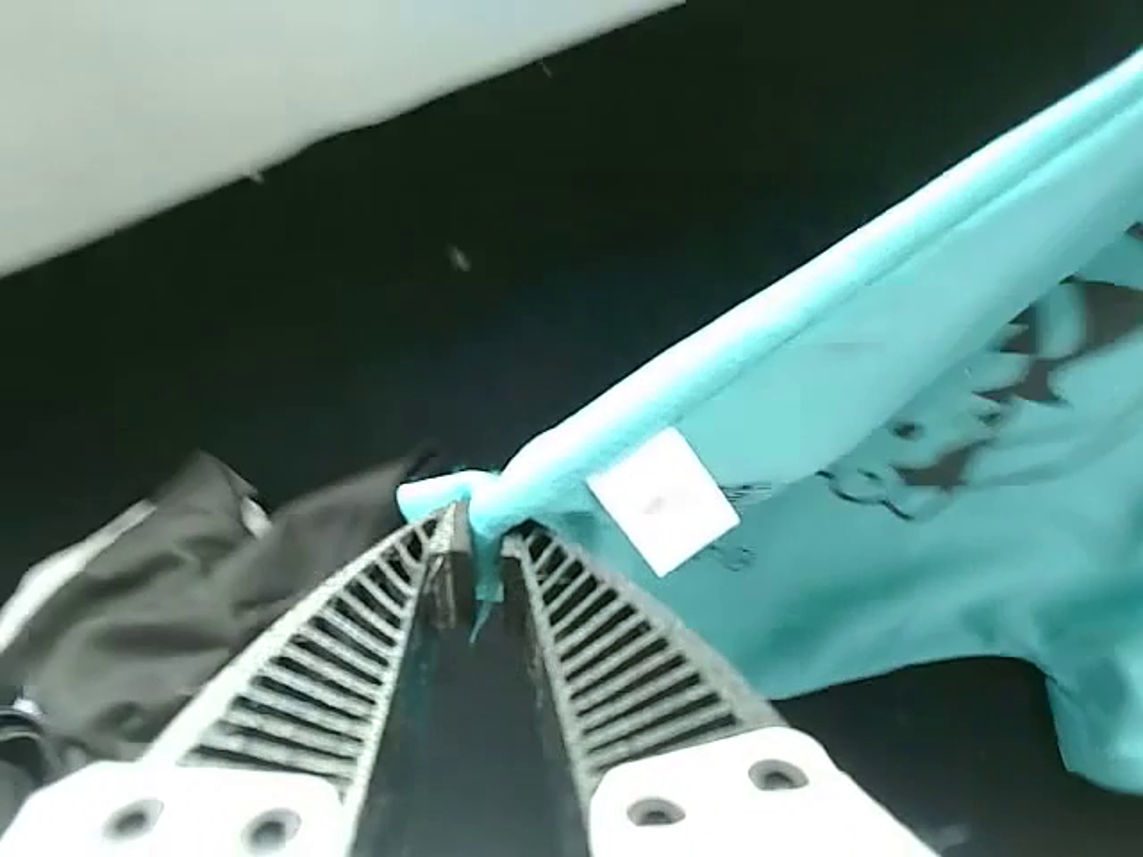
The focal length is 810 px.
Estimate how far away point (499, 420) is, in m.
0.443
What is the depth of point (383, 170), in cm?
51.0
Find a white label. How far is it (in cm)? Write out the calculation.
Location: (659, 500)
Edges: (631, 455), (699, 551)
Span in pixels = sqrt((699 - 631)^2 + (551 - 455)^2) = 118 px
Physical span ≈ 1.9 cm
Depth = focal length * physical span / span in pixels = 810 * 1.9 / 118 = 13.0 cm
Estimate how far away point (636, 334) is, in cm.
44.5
